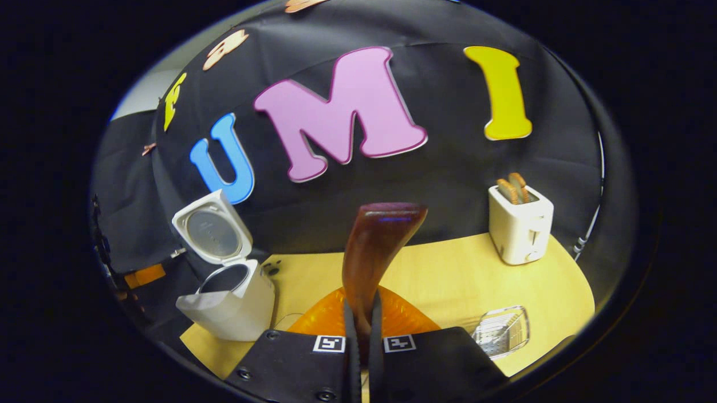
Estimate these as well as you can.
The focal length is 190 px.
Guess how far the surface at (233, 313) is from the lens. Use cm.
approx. 23.3 cm
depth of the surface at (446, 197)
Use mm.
approx. 454 mm
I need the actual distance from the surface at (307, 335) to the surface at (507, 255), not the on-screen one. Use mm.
approx. 466 mm
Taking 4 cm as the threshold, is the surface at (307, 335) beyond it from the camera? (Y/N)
Y
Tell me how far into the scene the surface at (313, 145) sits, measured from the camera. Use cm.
approx. 41.3 cm
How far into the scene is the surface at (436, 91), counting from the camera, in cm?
approx. 30.7 cm
